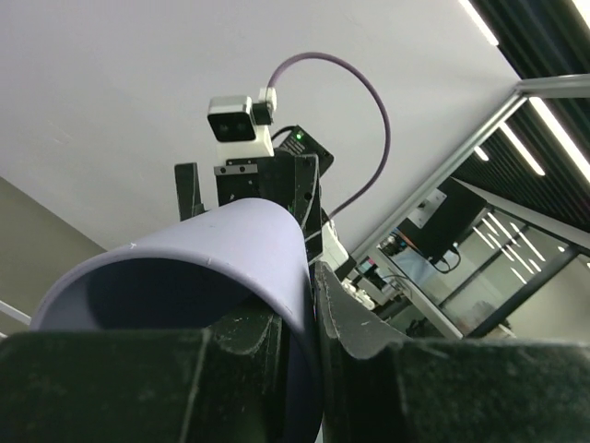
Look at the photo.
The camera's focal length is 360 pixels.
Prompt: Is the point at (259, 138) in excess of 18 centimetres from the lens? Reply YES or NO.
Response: YES

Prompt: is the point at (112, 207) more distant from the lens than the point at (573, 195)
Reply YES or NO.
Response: NO

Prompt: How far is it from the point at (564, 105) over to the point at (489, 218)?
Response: 279.1 centimetres

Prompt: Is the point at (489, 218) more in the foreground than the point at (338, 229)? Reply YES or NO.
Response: NO

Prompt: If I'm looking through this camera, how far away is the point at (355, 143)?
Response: 86.1 centimetres

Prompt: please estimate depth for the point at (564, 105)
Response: 286.3 centimetres

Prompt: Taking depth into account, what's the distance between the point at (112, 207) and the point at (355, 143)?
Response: 59.1 centimetres

